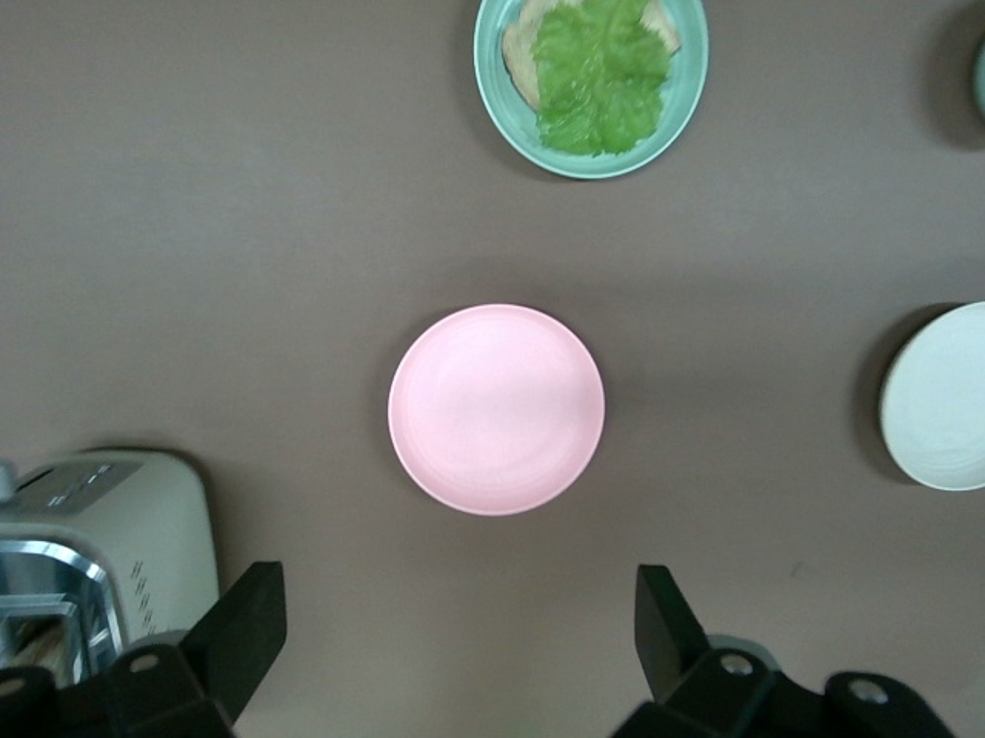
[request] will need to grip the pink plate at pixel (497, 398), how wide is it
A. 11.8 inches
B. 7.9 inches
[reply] B. 7.9 inches
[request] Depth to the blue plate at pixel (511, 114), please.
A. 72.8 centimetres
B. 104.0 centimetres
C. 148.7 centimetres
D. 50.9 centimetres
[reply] D. 50.9 centimetres
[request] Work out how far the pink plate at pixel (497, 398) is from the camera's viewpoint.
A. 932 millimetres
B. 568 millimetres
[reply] B. 568 millimetres
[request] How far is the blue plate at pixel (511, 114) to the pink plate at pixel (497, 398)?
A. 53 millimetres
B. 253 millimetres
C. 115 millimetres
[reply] B. 253 millimetres
